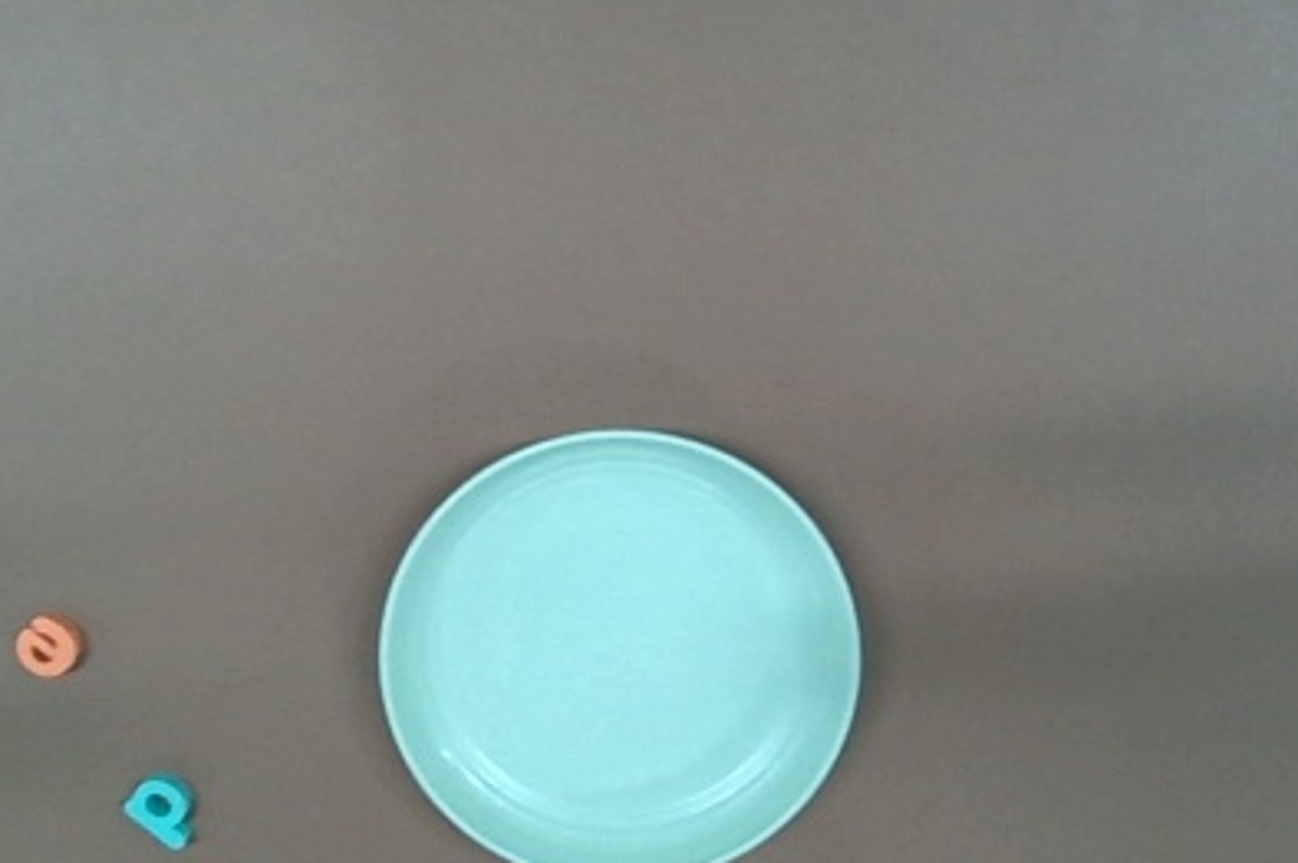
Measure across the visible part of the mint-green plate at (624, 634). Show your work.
Physical size ≈ 19.9 cm
Edges: (380, 658), (858, 658)
Apparent size = 858 - 380 = 478 px
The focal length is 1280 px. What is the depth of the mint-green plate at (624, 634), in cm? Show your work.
Distance from the camera = focal length * physical size / apparent size = 1280 * 19.9 / 478 = 53.3 cm
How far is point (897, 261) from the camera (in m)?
0.521
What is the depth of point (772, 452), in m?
0.536
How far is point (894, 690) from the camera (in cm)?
55.5
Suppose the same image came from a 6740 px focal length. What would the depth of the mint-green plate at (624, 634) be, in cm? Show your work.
Distance from the camera = focal length * physical size / apparent size = 6740 * 19.9 / 478 = 280.6 cm
